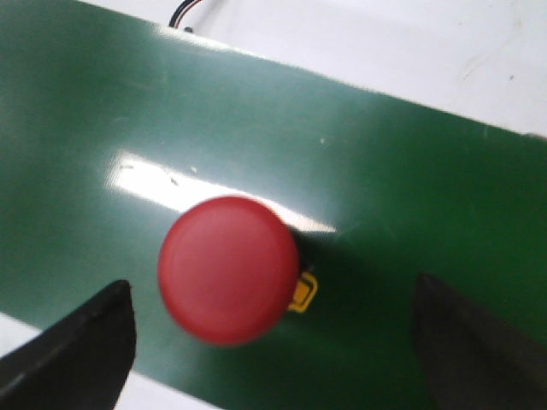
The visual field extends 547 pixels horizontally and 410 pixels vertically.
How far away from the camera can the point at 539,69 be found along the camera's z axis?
0.834 ft

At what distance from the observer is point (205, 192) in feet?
0.631

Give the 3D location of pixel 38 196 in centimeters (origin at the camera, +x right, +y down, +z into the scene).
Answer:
(-11.0, 0.1, 20.0)

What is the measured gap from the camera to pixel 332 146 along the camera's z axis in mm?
189

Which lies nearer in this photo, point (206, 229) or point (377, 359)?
point (206, 229)

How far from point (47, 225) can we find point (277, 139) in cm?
11.4

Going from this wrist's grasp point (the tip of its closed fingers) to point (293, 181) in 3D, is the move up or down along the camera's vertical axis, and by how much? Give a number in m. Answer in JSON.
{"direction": "up", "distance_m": 0.038}

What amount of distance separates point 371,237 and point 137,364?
0.381 feet

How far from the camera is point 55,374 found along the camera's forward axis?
76 mm

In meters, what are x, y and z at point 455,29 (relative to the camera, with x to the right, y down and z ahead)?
(0.115, -0.103, 0.263)

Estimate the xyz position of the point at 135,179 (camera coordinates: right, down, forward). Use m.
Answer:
(-0.063, -0.007, 0.197)

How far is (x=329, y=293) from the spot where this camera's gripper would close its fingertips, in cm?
6.9

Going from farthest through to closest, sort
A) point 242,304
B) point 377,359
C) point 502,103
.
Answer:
point 502,103 → point 377,359 → point 242,304

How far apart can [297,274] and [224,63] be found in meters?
0.121

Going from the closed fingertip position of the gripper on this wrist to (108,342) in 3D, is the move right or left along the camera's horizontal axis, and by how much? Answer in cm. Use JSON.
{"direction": "left", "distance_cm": 4.0}

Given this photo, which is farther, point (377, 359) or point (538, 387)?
point (377, 359)

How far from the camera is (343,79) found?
265 millimetres

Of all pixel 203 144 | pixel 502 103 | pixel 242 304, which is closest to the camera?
pixel 242 304

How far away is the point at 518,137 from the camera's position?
0.592 ft

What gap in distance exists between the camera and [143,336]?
18.7cm

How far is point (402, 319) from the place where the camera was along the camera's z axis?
0.176m

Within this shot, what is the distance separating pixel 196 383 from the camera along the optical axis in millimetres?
182

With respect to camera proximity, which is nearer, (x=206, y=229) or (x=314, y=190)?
(x=206, y=229)

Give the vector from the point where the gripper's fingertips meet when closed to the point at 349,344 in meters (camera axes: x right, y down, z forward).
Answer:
(0.030, 0.031, 0.060)

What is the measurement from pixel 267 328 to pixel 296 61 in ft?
0.653

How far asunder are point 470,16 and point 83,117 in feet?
0.768

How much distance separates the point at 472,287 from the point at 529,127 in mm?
127
